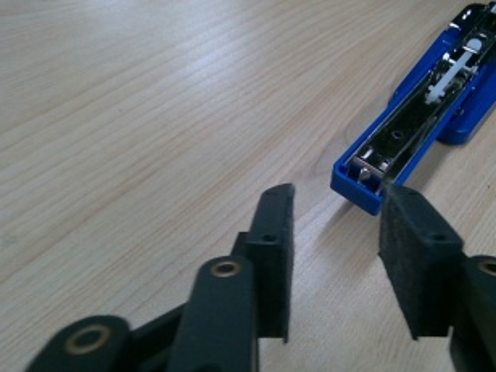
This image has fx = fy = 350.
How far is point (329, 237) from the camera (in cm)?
15.5
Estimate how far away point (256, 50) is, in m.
0.23
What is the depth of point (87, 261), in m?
0.14
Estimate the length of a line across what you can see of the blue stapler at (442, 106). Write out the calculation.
Actual size ≈ 5.1 cm
Endpoints: (407, 77), (474, 132)
Size in pixels = sqrt((474 - 407)^2 + (132 - 77)^2) = 87 px
